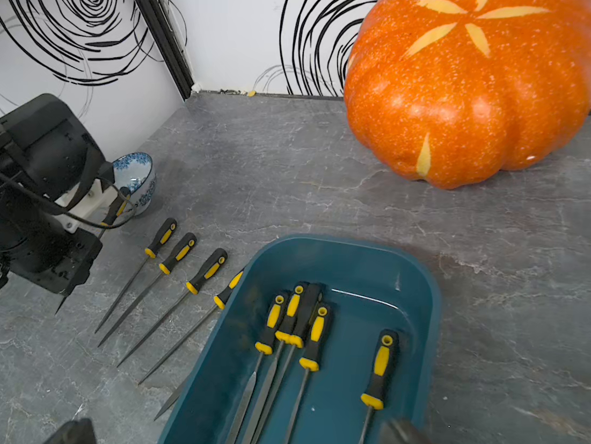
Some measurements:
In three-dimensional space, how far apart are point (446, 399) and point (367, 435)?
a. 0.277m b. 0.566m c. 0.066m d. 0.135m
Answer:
c.
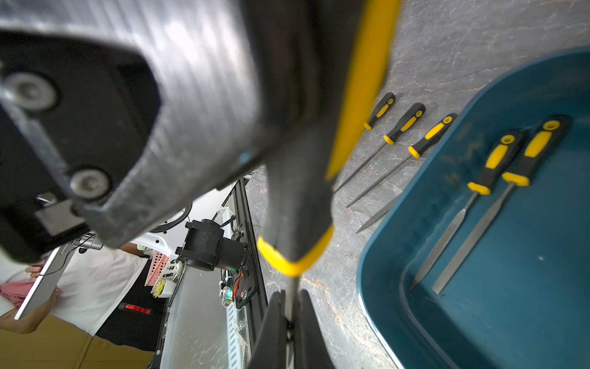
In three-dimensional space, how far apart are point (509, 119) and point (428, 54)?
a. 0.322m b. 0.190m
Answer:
b.
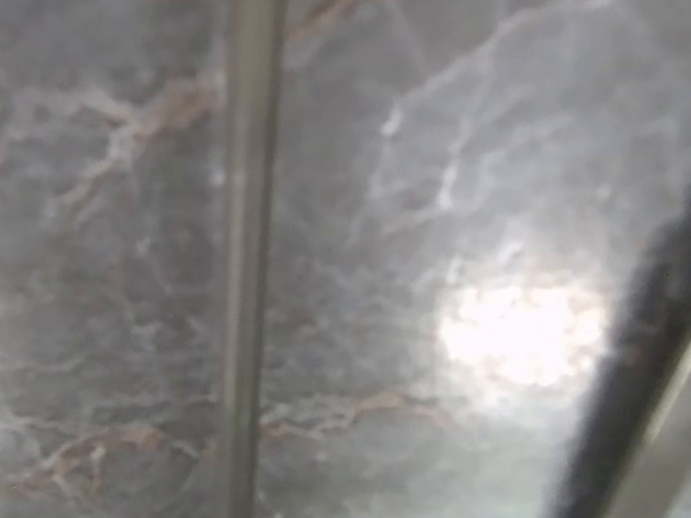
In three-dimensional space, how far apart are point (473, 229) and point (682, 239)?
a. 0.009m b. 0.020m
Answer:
b.
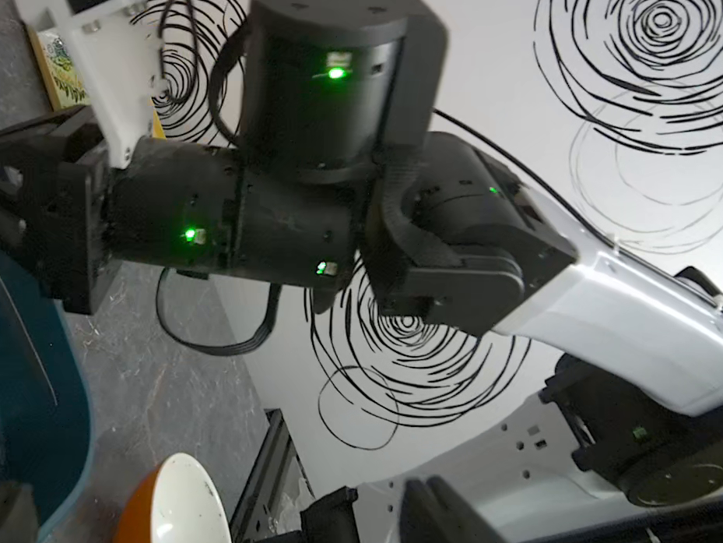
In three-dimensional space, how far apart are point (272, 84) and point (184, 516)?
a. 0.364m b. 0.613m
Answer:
a.
